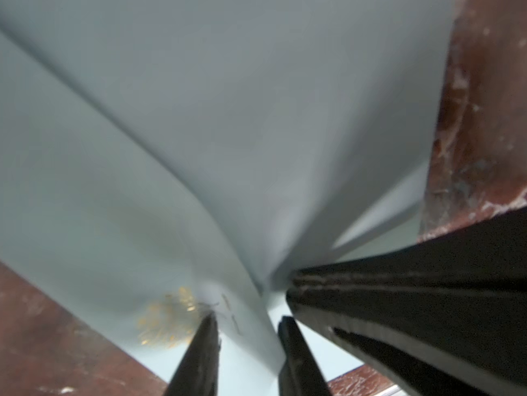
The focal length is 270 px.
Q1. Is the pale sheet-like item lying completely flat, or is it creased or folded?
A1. It is creased or folded, with part of it raised.

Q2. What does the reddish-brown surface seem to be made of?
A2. Polished stone, perhaps marble

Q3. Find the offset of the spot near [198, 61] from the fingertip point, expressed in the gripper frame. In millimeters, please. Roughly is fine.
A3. 10 left, 83 up, 7 back

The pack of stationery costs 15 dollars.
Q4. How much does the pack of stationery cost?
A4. The pack of stationery costs 15 dollars.

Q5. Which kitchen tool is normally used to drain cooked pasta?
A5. A colander

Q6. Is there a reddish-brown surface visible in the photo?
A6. Yes, a reddish-brown surface shows around the edges.

